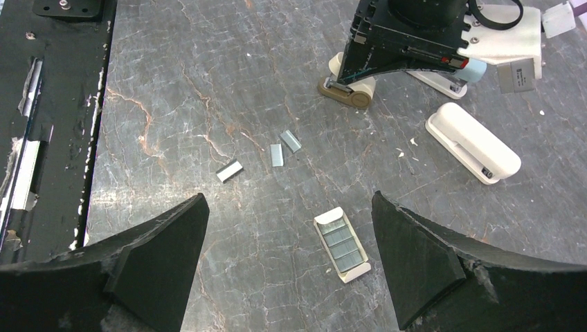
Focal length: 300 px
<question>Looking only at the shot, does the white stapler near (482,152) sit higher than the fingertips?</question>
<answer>yes</answer>
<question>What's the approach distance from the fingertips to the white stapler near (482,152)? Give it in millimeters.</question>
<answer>135 mm</answer>
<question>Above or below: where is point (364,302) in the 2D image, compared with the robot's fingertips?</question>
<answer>below</answer>
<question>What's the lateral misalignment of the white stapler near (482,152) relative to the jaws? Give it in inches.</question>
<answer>8.2 in right</answer>
